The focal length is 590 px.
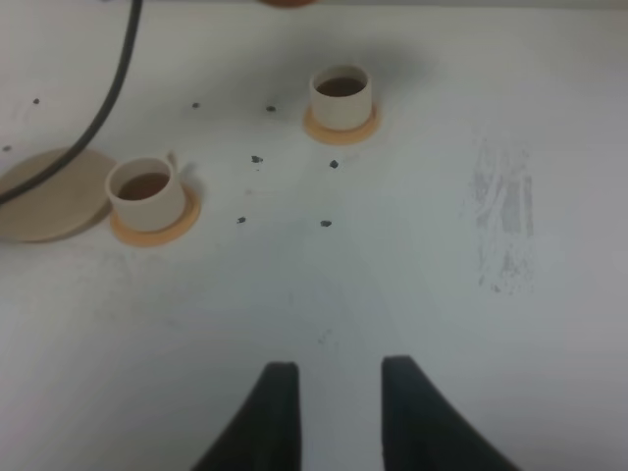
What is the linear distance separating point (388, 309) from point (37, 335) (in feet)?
0.710

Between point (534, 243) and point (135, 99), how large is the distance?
0.362 meters

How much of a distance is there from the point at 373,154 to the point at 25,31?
42.2 centimetres

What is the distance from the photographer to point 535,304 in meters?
0.357

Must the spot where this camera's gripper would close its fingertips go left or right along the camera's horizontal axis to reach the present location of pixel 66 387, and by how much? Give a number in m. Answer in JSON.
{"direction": "left", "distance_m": 0.144}

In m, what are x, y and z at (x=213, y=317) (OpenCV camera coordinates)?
(-0.061, 0.049, 0.368)

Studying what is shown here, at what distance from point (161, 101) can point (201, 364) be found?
0.280 m

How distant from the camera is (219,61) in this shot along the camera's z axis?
573mm

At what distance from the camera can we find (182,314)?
37.1 cm

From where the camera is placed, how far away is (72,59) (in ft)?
1.940

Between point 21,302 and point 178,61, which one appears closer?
point 21,302

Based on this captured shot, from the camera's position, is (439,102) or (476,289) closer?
(476,289)

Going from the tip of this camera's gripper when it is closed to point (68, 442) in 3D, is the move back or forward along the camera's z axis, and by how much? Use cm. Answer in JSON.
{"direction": "back", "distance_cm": 2.8}

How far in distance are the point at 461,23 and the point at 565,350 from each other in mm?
382

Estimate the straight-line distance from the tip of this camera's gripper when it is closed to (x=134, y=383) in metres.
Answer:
0.249

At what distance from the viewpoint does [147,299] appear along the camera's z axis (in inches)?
15.01

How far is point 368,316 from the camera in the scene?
0.359 metres

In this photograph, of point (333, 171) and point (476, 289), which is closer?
point (476, 289)

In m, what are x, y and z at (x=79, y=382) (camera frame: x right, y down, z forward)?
(-0.132, 0.081, 0.340)

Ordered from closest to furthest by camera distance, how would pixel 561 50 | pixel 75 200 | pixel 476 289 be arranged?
1. pixel 476 289
2. pixel 75 200
3. pixel 561 50

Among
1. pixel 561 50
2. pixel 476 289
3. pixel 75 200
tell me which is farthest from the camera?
pixel 561 50

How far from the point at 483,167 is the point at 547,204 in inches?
2.18

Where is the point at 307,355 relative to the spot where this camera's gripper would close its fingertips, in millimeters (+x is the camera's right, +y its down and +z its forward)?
(-7, 37, 224)

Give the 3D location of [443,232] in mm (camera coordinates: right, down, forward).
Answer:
(89, -5, 402)

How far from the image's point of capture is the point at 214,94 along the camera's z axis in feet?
1.756

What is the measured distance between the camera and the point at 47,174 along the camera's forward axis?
45.4 centimetres

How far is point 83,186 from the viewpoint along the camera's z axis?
452 mm
